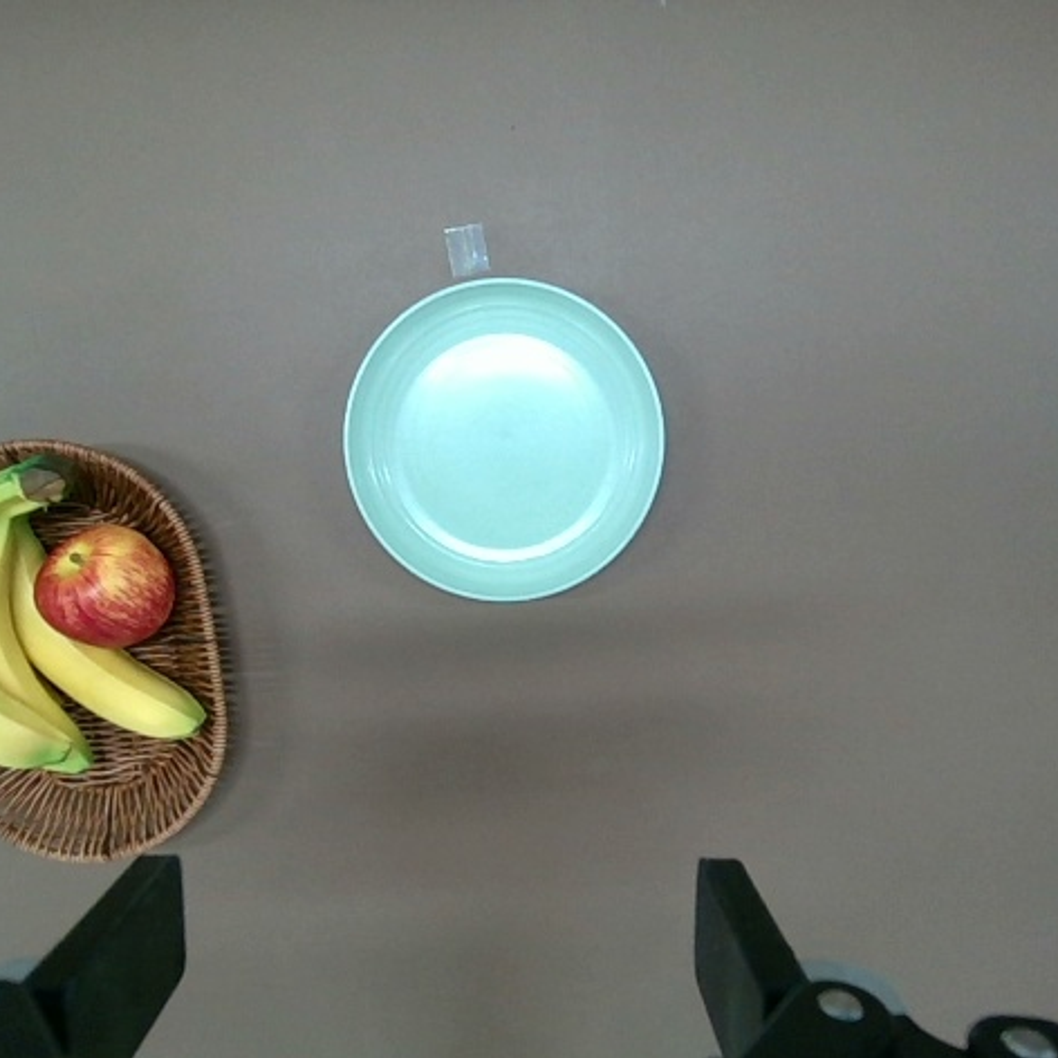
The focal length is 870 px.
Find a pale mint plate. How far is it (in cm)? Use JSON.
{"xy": [503, 438], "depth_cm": 55.2}
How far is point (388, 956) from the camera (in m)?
0.613
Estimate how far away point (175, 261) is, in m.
0.550
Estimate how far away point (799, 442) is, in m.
0.552
